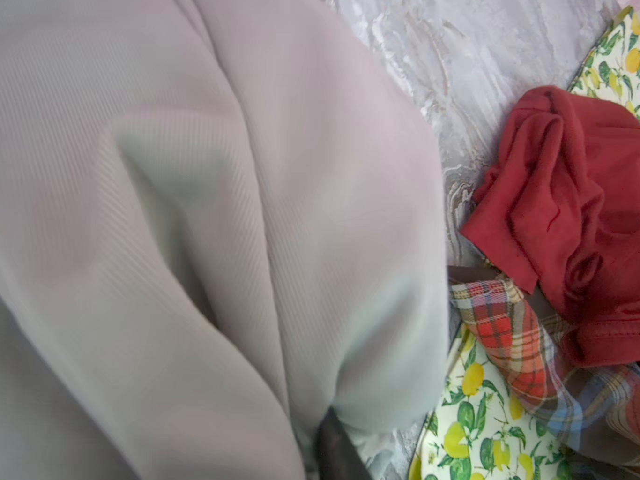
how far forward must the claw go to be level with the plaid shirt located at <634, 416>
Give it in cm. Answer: 9.7 centimetres
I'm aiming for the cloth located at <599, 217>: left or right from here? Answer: right
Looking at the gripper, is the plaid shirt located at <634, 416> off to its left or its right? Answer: right
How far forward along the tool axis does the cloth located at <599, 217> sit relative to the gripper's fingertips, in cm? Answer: 16.8 centimetres
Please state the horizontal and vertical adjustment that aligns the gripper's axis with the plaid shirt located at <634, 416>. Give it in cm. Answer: right by 28.1 centimetres, down by 13.2 centimetres
